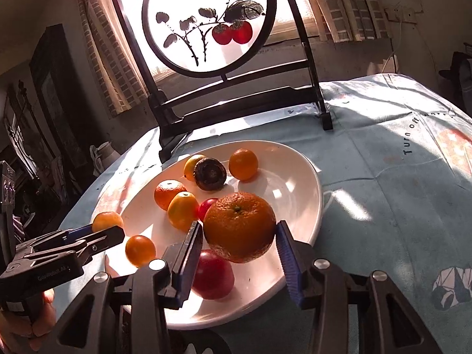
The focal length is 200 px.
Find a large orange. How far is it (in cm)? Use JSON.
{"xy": [240, 222], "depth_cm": 10.6}
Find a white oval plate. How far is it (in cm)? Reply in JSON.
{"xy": [288, 181], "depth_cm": 22.3}
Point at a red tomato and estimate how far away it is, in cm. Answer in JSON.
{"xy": [213, 283], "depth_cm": 12.5}
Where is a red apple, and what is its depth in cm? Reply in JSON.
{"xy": [242, 30], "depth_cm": 28.6}
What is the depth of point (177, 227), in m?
0.21
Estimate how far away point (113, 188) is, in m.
0.38
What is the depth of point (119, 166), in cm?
48.5
